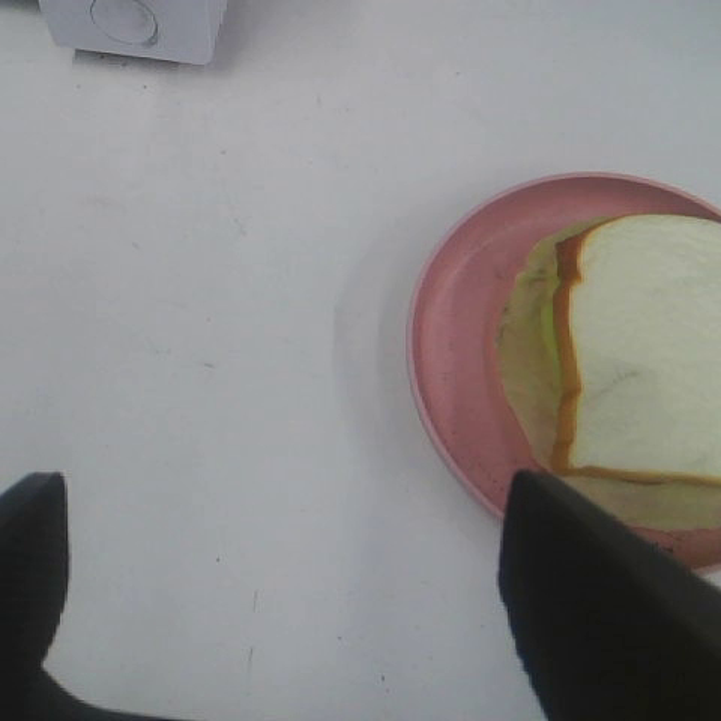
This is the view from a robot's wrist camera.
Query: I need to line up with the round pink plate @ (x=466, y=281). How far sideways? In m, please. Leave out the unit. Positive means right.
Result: 0.102
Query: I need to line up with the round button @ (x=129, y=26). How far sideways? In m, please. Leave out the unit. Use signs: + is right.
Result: -0.079
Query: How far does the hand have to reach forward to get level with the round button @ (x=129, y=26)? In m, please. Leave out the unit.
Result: 0.345
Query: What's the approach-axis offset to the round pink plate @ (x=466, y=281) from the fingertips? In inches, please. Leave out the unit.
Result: 11.2
